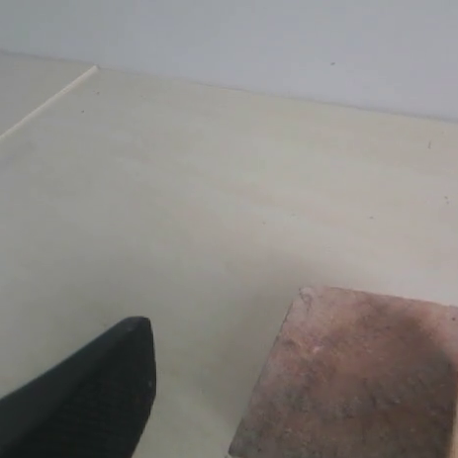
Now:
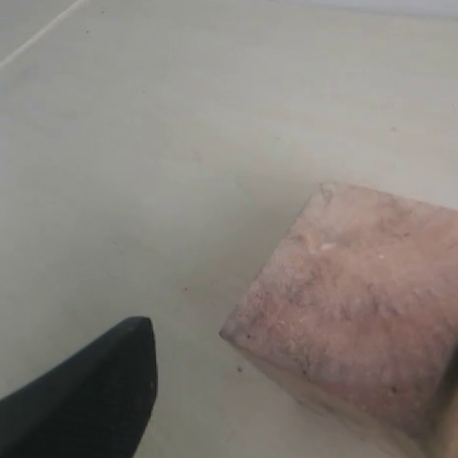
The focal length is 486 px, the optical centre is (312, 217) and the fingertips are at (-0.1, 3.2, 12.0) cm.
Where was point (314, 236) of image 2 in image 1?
[303, 340]
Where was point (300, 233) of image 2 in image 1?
[289, 339]
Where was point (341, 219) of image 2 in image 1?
[325, 320]
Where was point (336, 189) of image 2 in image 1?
[315, 292]
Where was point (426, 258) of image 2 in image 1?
[410, 348]
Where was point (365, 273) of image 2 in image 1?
[357, 369]
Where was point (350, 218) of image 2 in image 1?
[333, 318]
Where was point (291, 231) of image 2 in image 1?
[280, 338]
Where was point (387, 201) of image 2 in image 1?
[363, 298]
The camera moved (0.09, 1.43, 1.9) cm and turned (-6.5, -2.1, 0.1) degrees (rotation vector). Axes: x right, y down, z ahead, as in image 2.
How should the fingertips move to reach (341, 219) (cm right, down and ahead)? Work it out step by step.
Same point in image 1: (325, 320)
Lens distortion: small
Corrected for the turn = (325, 320) rotated by (6.5, 2.1, -0.1) degrees = (343, 264)
Shift in y = 264 − 219 = 45 px
Pixels from centre = 264 − 217 = 47 px
Depth = (focal length × move down − pixels from centre × move ahead) / shift = (486 × 1.43 − 47 × 1.9) / 45 = (694.98 − 89.3) / 45 = 605.68 / 45 = 13.5 cm
Right of the camera = (x − centre x) × depth / focal length = (341 − 312) × 13.5 / 486 = 0.8 cm
Down from the camera = (y − centre y) × depth / focal length = (219 − 217) × 13.5 / 486 = 0.1 cm
From the fingertips = (right, down, depth) − fingertips = (0.8, 0.1, 13.5) − (-0.1, 3.2, 12.0) = (0.9, -3.1, 1.5) cm
Between the fingers? no
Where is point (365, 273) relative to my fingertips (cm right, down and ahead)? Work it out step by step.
Same point in image 1: (357, 369)
Lens distortion: small
Corrected for the turn = (357, 369) rotated by (6.5, 2.1, -0.1) degrees = (374, 311)
Shift in y = 311 − 273 = 38 px
Pixels from centre = 311 − 217 = 94 px
Depth = (focal length × move down − pixels from centre × move ahead) / shift = (486 × 1.43 − 94 × 1.9) / 38 = (694.98 − 178.6) / 38 = 516.38 / 38 = 13.6 cm
Right of the camera = (x − centre x) × depth / focal length = (365 − 312) × 13.6 / 486 = 1.5 cm
Down from the camera = (y − centre y) × depth / focal length = (273 − 217) × 13.6 / 486 = 1.6 cm
From the fingertips = (right, down, depth) − fingertips = (1.5, 1.6, 13.6) − (-0.1, 3.2, 12.0) = (1.6, -1.6, 1.6) cm
Between the fingers? no
